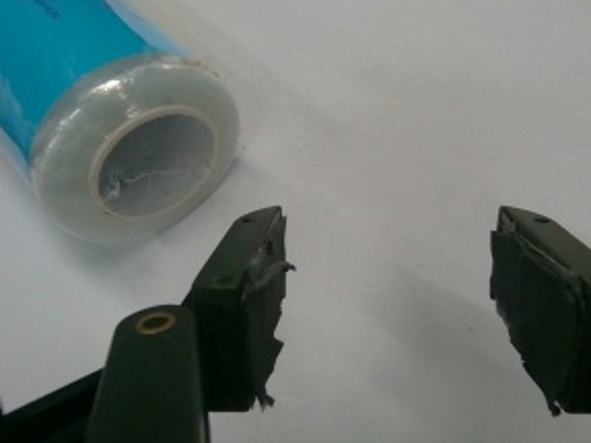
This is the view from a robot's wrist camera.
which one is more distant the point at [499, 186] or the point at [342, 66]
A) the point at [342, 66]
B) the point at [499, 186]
A)
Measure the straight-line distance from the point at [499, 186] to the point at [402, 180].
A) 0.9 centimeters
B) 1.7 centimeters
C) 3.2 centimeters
C)
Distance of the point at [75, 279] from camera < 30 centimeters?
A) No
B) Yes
B)
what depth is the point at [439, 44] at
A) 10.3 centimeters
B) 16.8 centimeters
B)
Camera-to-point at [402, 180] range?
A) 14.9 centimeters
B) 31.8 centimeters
A)
